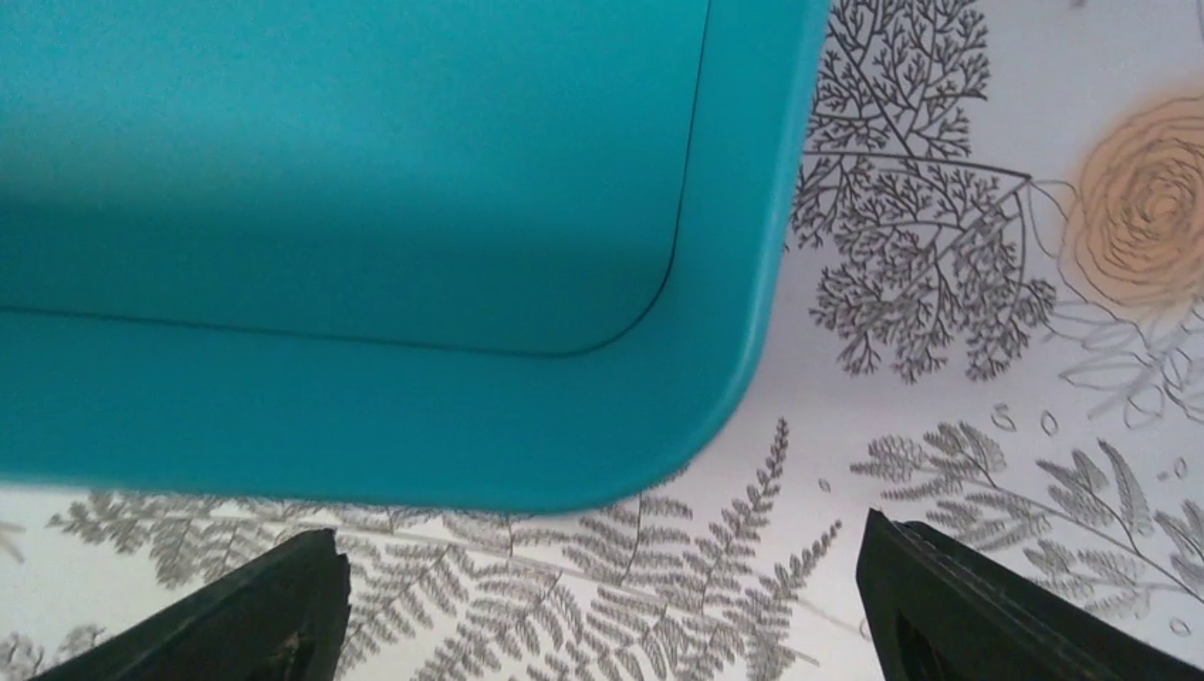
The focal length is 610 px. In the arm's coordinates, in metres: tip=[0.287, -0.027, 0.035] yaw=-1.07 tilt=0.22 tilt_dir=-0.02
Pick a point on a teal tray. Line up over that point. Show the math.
Teal tray: pixel (395, 223)
Going straight down, the gripper lands at: (603, 475)
Gap right in the picture ~ -0.036 m
Gap up in the picture ~ 0.051 m
Picture right, in the arm's axes = (cos(yaw), sin(yaw)) = (cos(-1.07), sin(-1.07)) = (0.480, -0.877)
Picture up, in the arm's axes = (-sin(yaw), cos(yaw)) = (0.877, 0.480)
Move = gap right * picture right + gap up * picture up = -0.036 * (0.480, -0.877) + 0.051 * (0.877, 0.480) = (0.027, 0.056) m
New position = tip + move = (0.287, -0.027) + (0.027, 0.056) = (0.314, 0.029) m
Length of the move = sqrt(0.027**2 + 0.056**2) = 0.062 m
Lined up already (within 0.02 m)? 0.062 >= 0.02, so no
